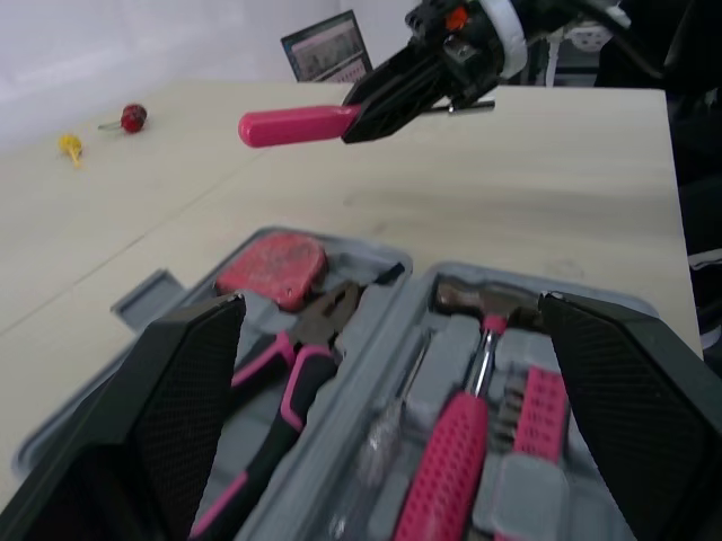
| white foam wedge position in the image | not in this picture |
| pink-handled hammer position in the image | (457, 445) |
| the spot at (276, 253) to the spot at (445, 445) dist | 159 mm |
